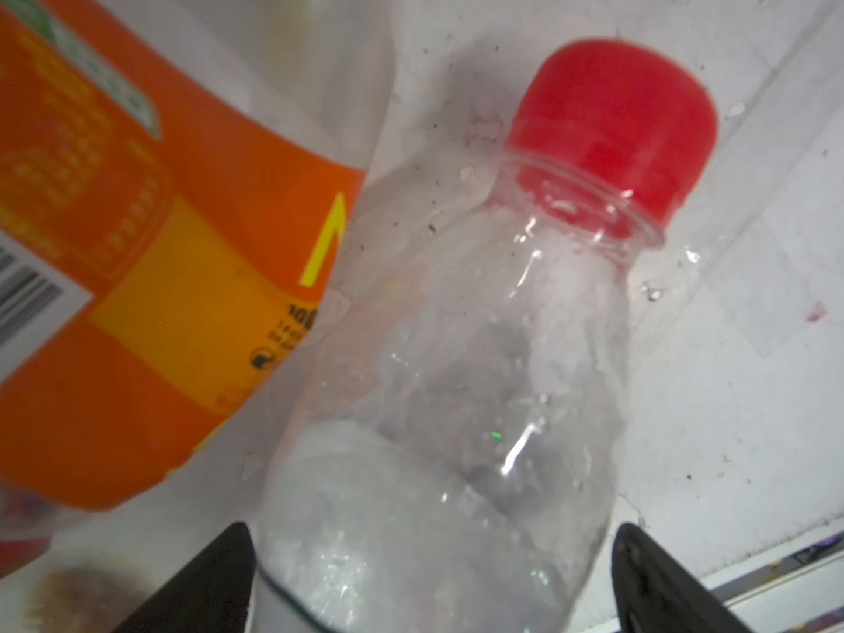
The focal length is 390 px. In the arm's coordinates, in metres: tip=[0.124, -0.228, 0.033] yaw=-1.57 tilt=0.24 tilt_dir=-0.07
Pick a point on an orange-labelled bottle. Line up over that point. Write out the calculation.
Orange-labelled bottle: at (68, 251)
Going straight down, the gripper lands at: (432, 497)
Offset right in the picture: about -0.061 m
Offset up in the picture: about 0.067 m
Picture right, in the arm's axes = (cos(yaw), sin(yaw)) = (cos(-1.57), sin(-1.57)) = (0.001, -1.000)
Picture up, in the arm's axes = (-sin(yaw), cos(yaw)) = (1.000, 0.001)
Move = offset right * picture right + offset up * picture up = -0.061 * (0.001, -1.000) + 0.067 * (1.000, 0.001) = (0.067, 0.061) m
Goal = tip + move = (0.124, -0.228) + (0.067, 0.061) = (0.191, -0.167) m
Length of the move = sqrt(0.067^2 + 0.061^2) = 0.091 m
Lined up before the move (within 0.02 m)? 0.091 >= 0.02, so no
